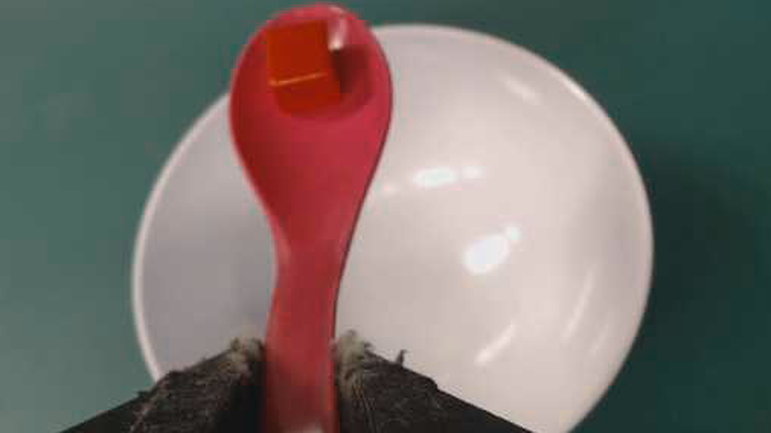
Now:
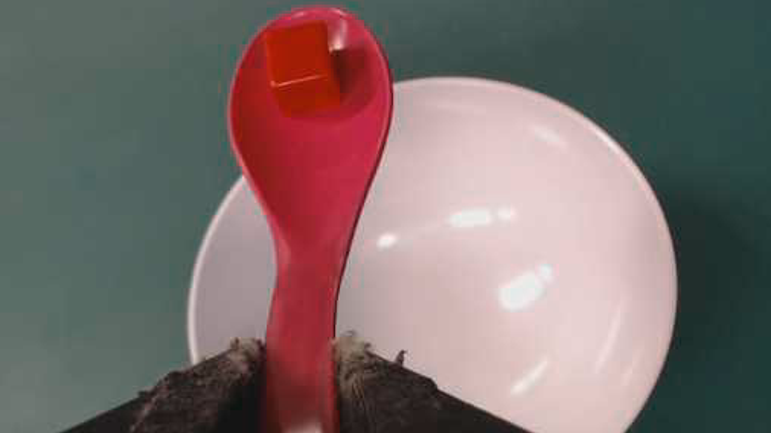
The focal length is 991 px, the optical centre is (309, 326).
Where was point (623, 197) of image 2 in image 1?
[597, 154]
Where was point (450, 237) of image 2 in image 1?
[414, 197]
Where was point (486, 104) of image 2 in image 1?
[453, 54]
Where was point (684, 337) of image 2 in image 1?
[658, 304]
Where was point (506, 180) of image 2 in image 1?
[473, 137]
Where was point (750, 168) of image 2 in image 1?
[728, 127]
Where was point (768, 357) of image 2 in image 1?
[744, 325]
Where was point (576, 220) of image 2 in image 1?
[547, 179]
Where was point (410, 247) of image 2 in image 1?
[372, 208]
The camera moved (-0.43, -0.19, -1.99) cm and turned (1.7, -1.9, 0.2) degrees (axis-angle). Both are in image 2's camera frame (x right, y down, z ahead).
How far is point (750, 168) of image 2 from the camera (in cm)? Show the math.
In image 1: (728, 127)
Lens distortion: small
With the camera's turn undone = (728, 127) rotated by (-1.7, 1.9, -0.2) degrees = (764, 153)
Shift in y = 153 - 168 = -15 px
Pixels from centre = 153 - 326 = -173 px
Depth = (focal length × move down - pixels from centre × move ahead) / shift = (991 × (-0.19) - (-173) × (-1.99)) / (-15) = (-188.29 - 344.27) / (-15) = -532.56 / (-15) = 35.5 cm
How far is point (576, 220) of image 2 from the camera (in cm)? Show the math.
In image 1: (547, 179)
Lens distortion: small
With the camera's turn undone = (547, 179) rotated by (-1.7, 1.9, -0.2) degrees = (581, 207)
Shift in y = 207 - 220 = -13 px
Pixels from centre = 207 - 326 = -119 px
Depth = (focal length × move down - pixels from centre × move ahead) / shift = (991 × (-0.19) - (-119) × (-1.99)) / (-13) = (-188.29 - 236.81) / (-13) = -425.1 / (-13) = 32.7 cm
